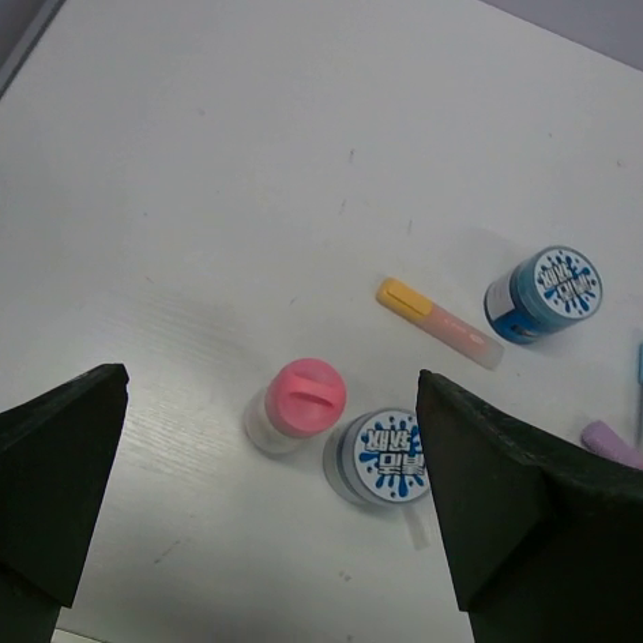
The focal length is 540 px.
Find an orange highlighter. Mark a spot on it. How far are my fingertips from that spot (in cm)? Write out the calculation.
Where the fingertips would meet: at (268, 380), depth ≈ 14.9 cm
Orange highlighter: at (397, 296), depth ≈ 44.2 cm
Ahead = object depth − fingertip depth = 44.2 − 14.9 = 29.3 cm
Right of the fingertips ≈ 9.4 cm
Down from the fingertips ≈ -3.7 cm
Straight-line distance = √(ahead² + right² + down²) = √(29.3² + 9.4² + (-3.7)²) = 31.0 cm
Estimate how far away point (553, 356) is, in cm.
47.2
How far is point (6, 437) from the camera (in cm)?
9.2
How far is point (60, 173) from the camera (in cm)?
43.6
